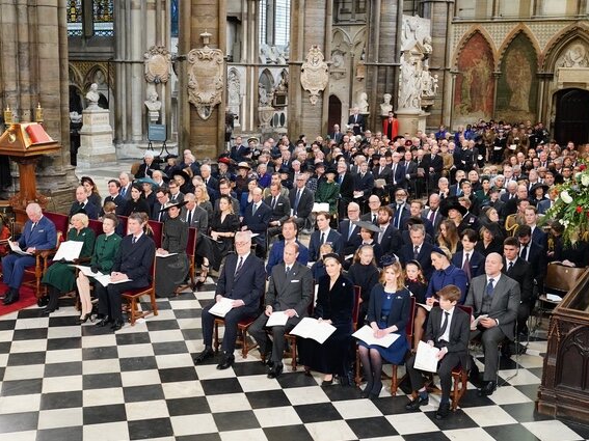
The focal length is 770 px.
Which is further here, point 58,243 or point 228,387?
point 58,243

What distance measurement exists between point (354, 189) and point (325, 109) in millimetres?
7673

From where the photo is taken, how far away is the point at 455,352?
24.0 ft

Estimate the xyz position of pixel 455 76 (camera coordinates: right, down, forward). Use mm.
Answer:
(6730, -6041, 32459)

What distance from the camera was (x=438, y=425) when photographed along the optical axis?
7.12 meters

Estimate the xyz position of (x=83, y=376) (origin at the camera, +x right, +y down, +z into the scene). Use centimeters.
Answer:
(-218, 161, 791)

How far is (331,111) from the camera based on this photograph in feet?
119

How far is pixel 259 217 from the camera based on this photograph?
39.7 ft

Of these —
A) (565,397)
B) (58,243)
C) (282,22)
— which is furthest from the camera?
(282,22)

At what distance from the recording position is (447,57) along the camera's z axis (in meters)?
30.9

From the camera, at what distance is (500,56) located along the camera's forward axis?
104ft

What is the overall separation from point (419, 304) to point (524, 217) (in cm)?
336

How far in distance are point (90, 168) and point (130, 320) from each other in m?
12.5

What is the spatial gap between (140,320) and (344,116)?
87.6 feet

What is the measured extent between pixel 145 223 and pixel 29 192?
120 inches

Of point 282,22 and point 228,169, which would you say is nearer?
point 228,169

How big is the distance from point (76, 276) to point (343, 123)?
26.5 meters

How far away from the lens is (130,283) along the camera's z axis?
9360mm

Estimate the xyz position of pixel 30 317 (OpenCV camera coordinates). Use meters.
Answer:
(-3.34, 1.22, 9.67)

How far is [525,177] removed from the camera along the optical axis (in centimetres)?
1518

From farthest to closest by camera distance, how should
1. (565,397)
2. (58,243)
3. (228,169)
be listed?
(228,169) → (58,243) → (565,397)

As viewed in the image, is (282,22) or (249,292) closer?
(249,292)

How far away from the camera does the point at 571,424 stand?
7.22 m
